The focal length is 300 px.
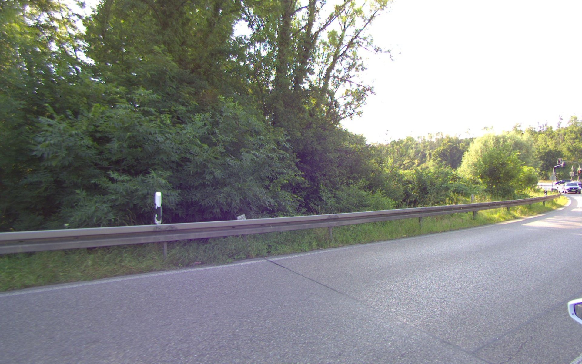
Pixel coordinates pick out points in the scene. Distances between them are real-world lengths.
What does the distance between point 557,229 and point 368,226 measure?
21.0 feet

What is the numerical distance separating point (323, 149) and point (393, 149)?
11063 mm

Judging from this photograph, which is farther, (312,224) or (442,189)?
(442,189)

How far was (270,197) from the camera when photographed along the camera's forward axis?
31.6 feet

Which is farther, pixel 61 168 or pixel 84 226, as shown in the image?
pixel 61 168

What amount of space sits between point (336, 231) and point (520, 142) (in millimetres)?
50759

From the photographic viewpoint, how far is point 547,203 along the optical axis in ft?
64.9

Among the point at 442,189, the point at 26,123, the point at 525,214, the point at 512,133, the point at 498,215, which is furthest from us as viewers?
the point at 512,133

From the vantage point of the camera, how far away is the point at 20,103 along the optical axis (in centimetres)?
652

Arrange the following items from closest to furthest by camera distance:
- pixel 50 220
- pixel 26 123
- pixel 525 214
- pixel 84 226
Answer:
pixel 84 226 < pixel 50 220 < pixel 26 123 < pixel 525 214

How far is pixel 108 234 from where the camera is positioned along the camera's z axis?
200 inches

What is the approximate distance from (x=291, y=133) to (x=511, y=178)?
16160mm

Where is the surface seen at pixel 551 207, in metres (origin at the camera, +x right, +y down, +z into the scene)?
(15.89, 1.36, 18.33)

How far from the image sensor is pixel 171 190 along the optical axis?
6084mm

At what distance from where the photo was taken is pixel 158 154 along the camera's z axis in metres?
6.30

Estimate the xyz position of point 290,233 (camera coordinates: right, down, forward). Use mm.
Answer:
(-70, 1153, 7317)

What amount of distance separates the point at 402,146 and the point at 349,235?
64.3 feet

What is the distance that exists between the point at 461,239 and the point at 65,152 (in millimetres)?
9467

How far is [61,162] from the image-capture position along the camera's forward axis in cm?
585

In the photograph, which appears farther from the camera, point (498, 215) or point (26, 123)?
point (498, 215)

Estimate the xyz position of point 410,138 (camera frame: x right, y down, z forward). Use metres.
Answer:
(10.51, -3.95, 26.75)

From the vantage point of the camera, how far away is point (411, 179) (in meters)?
27.4

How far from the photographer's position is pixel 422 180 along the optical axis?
2417cm
